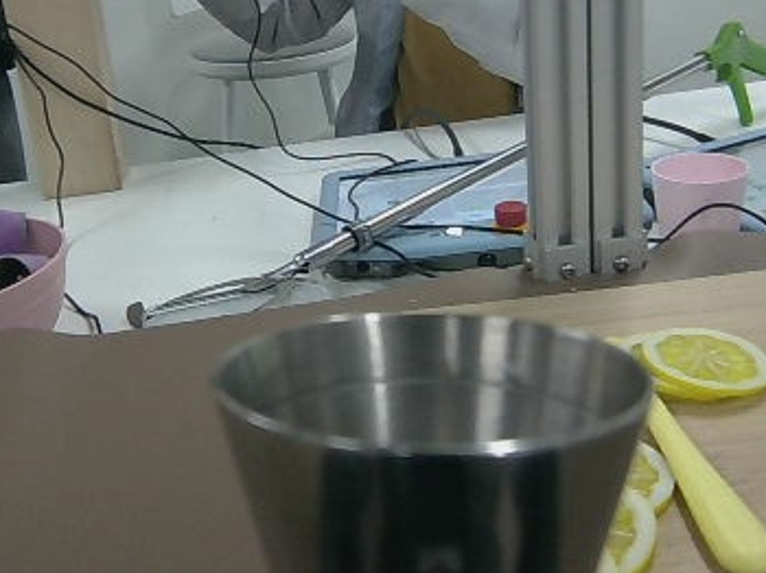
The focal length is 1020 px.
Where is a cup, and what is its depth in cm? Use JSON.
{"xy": [434, 464], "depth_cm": 14.2}
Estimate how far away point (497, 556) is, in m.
0.143
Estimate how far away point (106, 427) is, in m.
0.512
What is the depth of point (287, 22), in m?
1.446
